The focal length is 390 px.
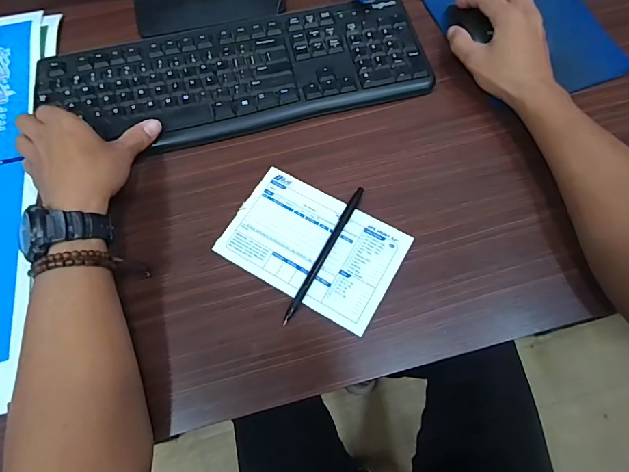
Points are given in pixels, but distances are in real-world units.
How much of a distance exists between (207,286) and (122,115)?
0.705 ft

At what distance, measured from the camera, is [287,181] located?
0.40 metres

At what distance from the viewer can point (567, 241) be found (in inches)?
14.38

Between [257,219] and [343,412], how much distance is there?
79.4cm

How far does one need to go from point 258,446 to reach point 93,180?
43.2cm

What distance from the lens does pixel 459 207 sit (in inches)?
15.12

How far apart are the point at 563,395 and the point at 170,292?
105.5 cm

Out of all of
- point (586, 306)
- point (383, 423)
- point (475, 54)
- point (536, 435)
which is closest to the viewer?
point (586, 306)

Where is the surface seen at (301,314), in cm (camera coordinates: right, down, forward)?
(-1.2, 7.1, 35.1)

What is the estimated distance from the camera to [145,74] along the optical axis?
43.9 cm

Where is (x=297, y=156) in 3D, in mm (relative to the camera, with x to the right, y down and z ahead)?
(-18, -84, 410)

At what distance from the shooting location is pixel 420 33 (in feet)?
1.58

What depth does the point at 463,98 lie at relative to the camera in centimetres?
43.8

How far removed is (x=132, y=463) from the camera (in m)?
0.29

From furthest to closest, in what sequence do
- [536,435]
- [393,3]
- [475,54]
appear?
[536,435]
[393,3]
[475,54]

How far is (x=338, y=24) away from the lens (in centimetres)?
45.9

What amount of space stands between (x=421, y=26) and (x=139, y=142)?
1.195 feet

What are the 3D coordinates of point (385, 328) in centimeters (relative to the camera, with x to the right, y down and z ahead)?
(6.4, 8.2, 34.7)

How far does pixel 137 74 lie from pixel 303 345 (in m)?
0.35

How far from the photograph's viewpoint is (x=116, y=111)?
422 millimetres

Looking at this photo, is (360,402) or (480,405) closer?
(480,405)

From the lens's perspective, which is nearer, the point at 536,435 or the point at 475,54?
the point at 475,54

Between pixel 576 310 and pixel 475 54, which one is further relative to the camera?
pixel 475 54
